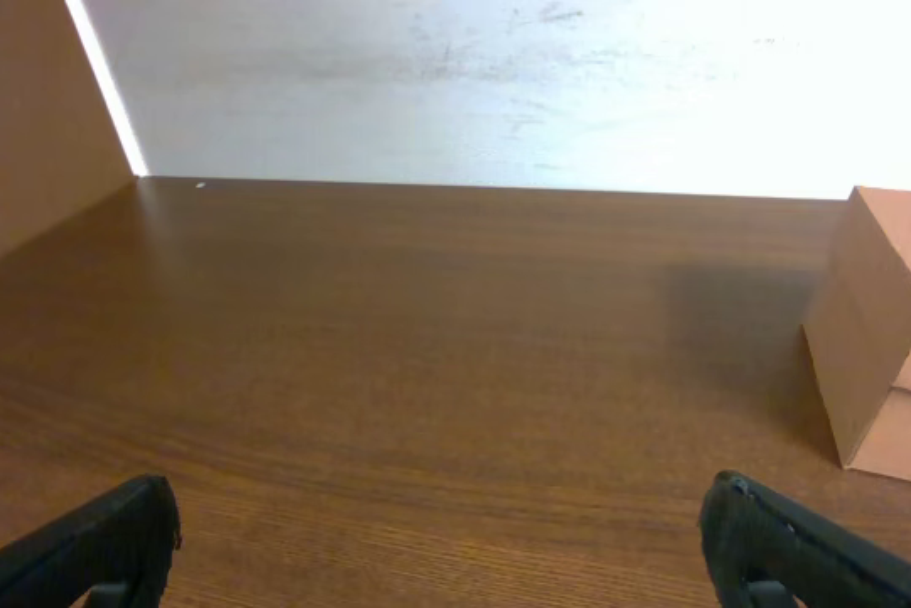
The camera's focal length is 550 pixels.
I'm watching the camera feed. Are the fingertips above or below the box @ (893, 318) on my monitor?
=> below
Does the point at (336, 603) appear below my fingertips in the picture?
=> yes
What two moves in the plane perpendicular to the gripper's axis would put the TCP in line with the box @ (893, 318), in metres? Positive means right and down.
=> [+0.209, +0.043]
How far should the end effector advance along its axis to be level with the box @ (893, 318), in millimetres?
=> 152
